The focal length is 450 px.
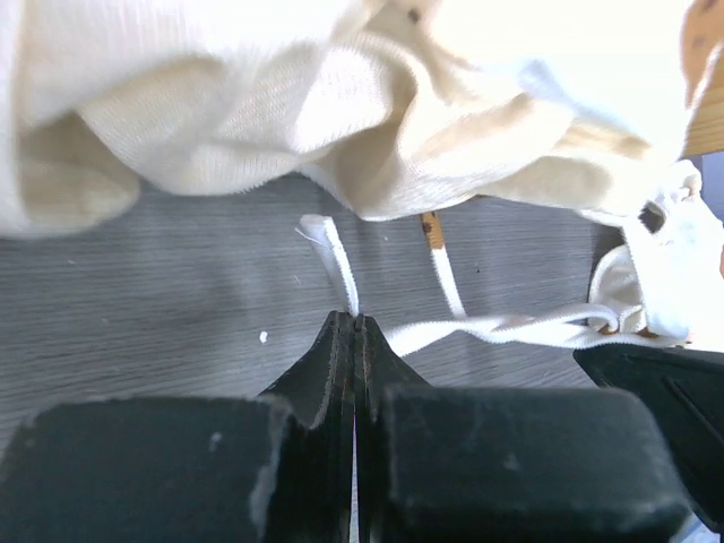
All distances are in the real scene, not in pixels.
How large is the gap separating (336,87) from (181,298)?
117 millimetres

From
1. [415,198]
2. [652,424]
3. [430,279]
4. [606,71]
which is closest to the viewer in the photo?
[652,424]

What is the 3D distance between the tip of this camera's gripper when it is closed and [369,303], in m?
0.076

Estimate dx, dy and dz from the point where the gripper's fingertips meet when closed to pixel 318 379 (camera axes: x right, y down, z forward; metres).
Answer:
(-0.006, 0.003, -0.058)

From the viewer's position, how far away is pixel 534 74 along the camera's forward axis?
0.096 m

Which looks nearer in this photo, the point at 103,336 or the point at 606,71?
the point at 606,71

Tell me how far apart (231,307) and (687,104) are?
0.544 ft

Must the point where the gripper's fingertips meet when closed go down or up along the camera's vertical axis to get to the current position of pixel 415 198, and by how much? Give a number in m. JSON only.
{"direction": "up", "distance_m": 0.039}

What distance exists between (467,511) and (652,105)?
0.112m

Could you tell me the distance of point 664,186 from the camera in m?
0.348

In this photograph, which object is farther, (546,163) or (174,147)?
(546,163)

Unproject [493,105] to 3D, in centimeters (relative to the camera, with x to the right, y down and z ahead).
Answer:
(3.0, -3.9, 10.2)

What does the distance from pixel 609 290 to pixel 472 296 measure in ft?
0.457

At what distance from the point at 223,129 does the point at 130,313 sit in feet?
0.380

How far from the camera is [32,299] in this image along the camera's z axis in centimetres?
14.7

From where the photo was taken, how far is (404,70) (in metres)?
0.096

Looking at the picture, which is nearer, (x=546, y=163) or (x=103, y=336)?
(x=546, y=163)

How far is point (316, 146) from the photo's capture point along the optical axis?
9.9cm

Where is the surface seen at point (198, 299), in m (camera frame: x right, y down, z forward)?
(-0.066, 0.010, 0.178)

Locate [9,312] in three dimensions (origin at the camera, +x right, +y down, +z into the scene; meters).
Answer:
(-0.116, 0.013, 0.144)

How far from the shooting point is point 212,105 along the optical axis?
0.068 metres

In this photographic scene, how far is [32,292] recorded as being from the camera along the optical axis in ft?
0.483

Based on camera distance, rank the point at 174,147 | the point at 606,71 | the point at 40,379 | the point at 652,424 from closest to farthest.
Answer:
the point at 652,424 → the point at 174,147 → the point at 606,71 → the point at 40,379

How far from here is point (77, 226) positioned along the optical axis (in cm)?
8.2

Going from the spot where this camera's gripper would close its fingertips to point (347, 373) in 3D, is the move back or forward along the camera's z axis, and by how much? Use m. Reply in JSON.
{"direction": "back", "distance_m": 0.054}

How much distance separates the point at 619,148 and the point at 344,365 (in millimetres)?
88

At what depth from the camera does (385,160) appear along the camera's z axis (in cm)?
11.7
